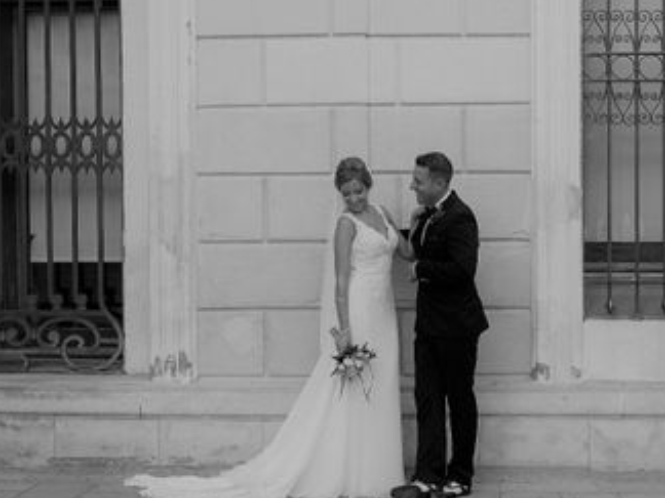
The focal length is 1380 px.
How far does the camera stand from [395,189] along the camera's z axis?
8300 mm

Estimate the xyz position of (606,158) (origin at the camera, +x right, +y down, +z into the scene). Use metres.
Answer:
(1.71, -0.56, 8.55)

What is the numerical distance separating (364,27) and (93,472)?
10.3 feet

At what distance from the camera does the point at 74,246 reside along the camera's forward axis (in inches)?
349

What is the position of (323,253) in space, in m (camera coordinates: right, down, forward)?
(-0.05, 0.02, 8.35)

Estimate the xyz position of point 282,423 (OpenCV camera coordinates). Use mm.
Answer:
(-299, 1044, 8320)

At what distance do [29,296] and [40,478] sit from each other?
3.97 ft

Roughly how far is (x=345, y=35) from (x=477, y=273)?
1632 mm

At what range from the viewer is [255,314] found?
8.43 metres

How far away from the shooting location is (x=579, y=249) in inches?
328

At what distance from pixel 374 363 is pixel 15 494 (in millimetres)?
2187

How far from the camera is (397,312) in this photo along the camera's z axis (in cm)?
827

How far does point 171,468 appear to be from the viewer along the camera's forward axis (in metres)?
8.42

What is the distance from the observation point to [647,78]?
843 cm

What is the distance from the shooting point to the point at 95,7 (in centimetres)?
883

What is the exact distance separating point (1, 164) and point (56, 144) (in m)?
0.37

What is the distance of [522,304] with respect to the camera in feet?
27.2

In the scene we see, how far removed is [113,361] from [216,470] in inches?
39.9
